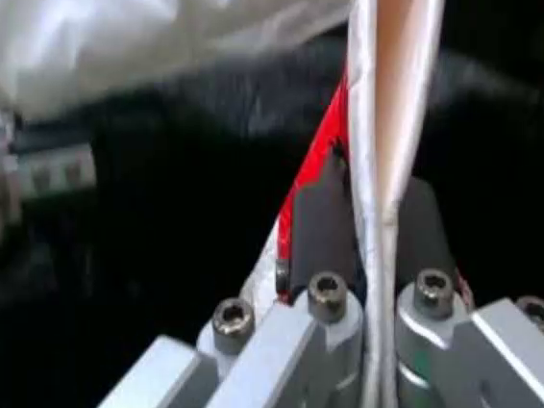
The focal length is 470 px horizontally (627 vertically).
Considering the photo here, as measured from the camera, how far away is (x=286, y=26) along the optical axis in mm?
552

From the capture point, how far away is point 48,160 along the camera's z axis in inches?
7.32

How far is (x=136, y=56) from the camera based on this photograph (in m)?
0.473

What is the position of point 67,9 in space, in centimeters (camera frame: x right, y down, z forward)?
(-18.2, -13.2, 43.1)

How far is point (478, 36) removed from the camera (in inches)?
29.27

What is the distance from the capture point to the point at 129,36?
46.1 centimetres

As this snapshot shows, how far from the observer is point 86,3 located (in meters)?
0.437

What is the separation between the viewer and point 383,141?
4.66 inches

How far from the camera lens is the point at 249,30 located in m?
0.528

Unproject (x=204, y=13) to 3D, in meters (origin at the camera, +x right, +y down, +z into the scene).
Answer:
(-0.069, -0.149, 0.490)

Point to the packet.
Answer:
[390, 21]
